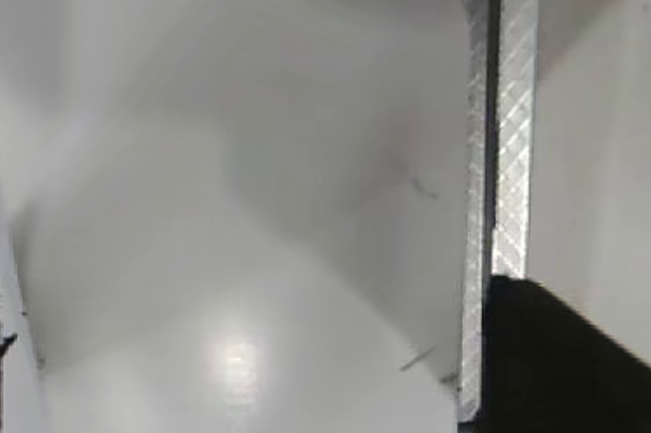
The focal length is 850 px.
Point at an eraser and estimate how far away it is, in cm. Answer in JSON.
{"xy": [241, 245], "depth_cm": 12.0}
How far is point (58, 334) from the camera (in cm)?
12.8
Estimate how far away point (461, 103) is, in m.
0.110
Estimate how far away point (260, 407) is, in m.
0.131
